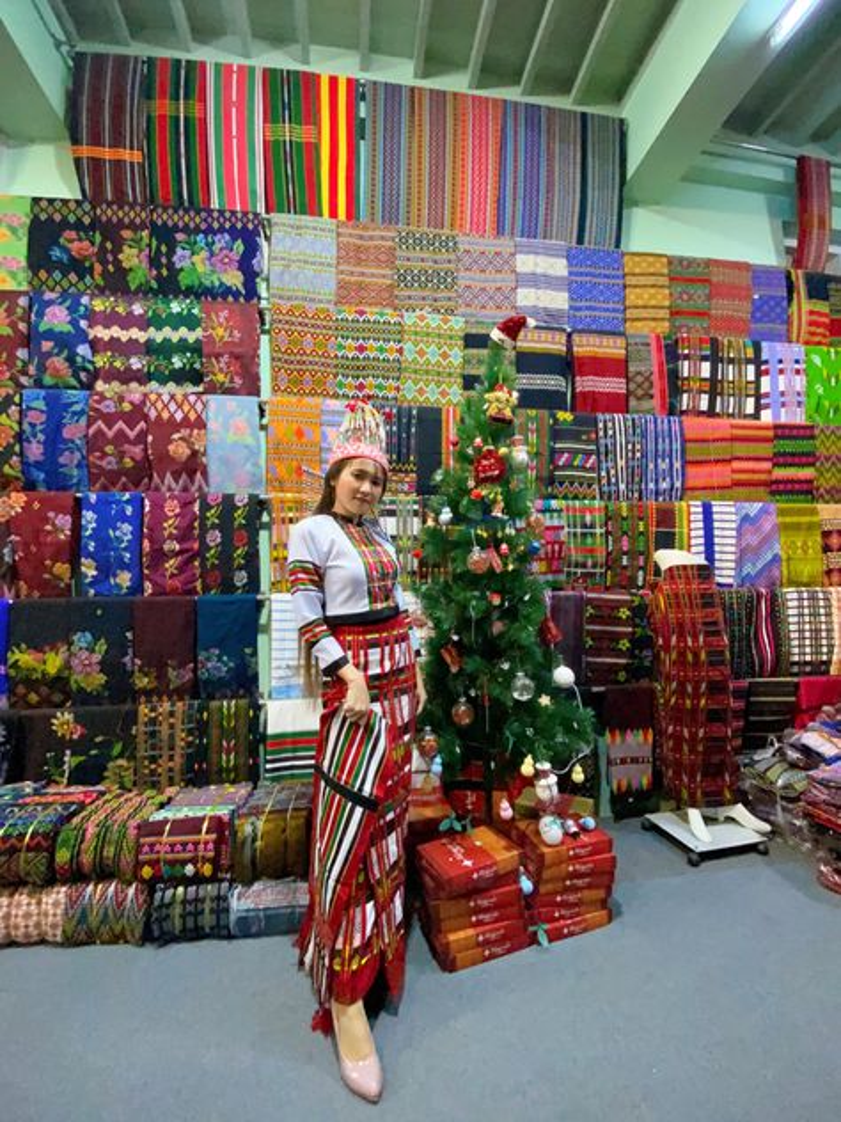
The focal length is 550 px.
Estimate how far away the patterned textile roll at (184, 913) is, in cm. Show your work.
Opposite edges: (148, 913), (230, 913)
True size ≈ 28.5 cm
Size in the image = 230 - 148 = 82 px
Distance from the camera = focal length × true size / size in the image = 550 × 28.5 / 82 = 191.2 cm
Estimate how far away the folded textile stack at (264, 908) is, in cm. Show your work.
Opposite edges: (229, 905), (307, 905)
True size ≈ 27.4 cm
Size in the image = 307 - 229 = 78 px
Distance from the camera = focal length × true size / size in the image = 550 × 27.4 / 78 = 193.2 cm
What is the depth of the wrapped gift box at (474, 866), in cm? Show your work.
Opposite edges: (420, 873), (518, 849)
True size ≈ 34.0 cm
Size in the image = √((518 - 420)² + (873 - 849)²) = 101 px
Distance from the camera = focal length × true size / size in the image = 550 × 34.0 / 101 = 185.1 cm
